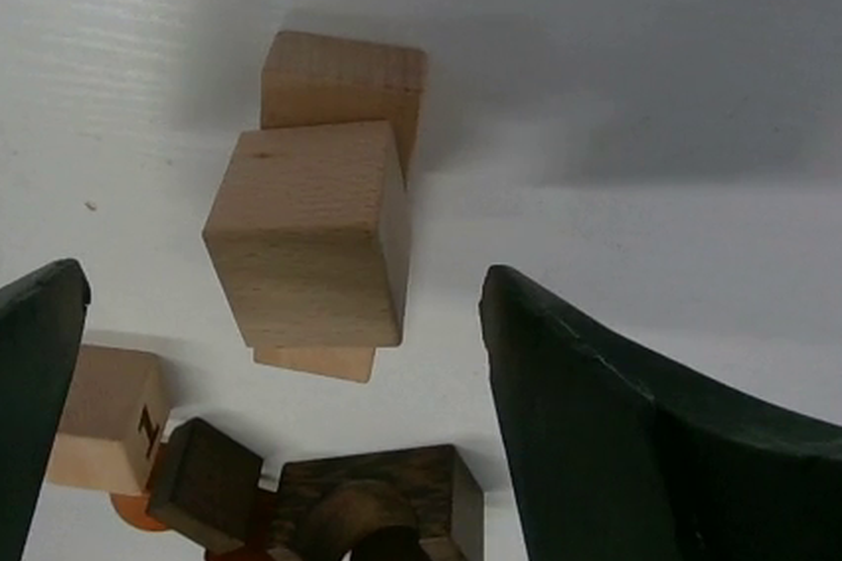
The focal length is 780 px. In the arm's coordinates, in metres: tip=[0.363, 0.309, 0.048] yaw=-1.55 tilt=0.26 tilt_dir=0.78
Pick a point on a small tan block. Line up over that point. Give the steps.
Small tan block: at (115, 415)
Going straight down, the gripper lands at: (280, 282)
Error right in the image ≈ -0.052 m
Error up in the image ≈ -0.075 m
Image right, in the arm's axes = (cos(yaw), sin(yaw)) = (cos(-1.55), sin(-1.55)) = (0.021, -1.000)
Image up, in the arm's axes = (-sin(yaw), cos(yaw)) = (1.000, 0.021)
Move = error right × image right + error up × image up = -0.052 × (0.021, -1.000) + (-0.075) × (1.000, 0.021) = (-0.076, 0.050) m
Goal = tip + move = (0.363, 0.309) + (-0.076, 0.050) = (0.287, 0.359) m
Distance to move = √((-0.076)² + 0.050²) = 0.091 m
Lined up already (within 0.02 m)? 0.091 ≥ 0.02, so no
